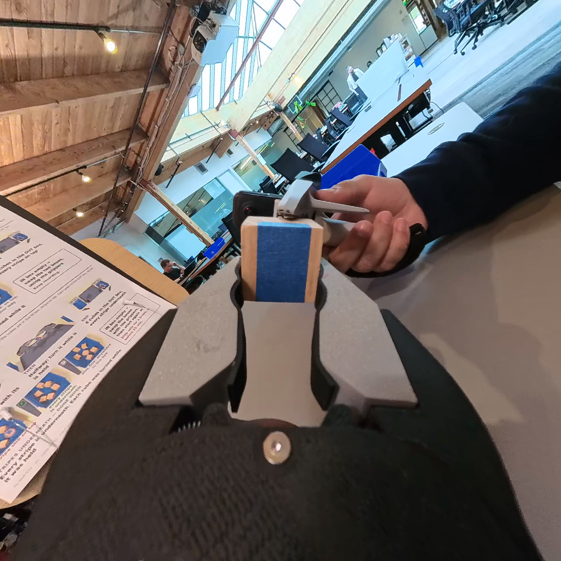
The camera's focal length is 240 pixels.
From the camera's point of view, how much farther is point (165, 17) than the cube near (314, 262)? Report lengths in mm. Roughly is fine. 3237
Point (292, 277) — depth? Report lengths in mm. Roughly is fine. 118
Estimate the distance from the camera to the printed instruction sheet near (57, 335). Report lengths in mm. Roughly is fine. 350
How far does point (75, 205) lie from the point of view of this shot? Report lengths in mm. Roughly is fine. 4651
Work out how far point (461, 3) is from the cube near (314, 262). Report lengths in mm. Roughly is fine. 6729
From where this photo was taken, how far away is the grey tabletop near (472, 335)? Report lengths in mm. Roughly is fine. 176
